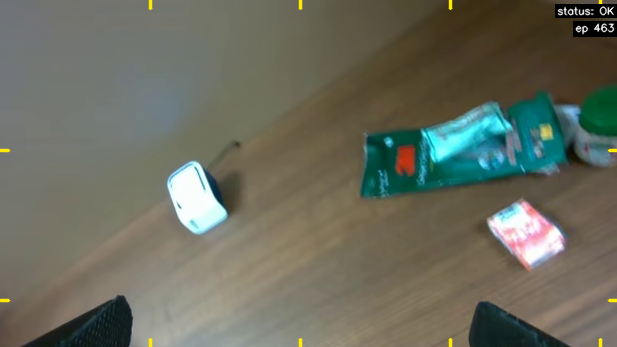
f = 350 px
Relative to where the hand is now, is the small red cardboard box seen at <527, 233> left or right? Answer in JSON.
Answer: {"answer": "right"}
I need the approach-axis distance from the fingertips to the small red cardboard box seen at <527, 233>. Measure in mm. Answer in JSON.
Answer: {"answer_mm": 299}
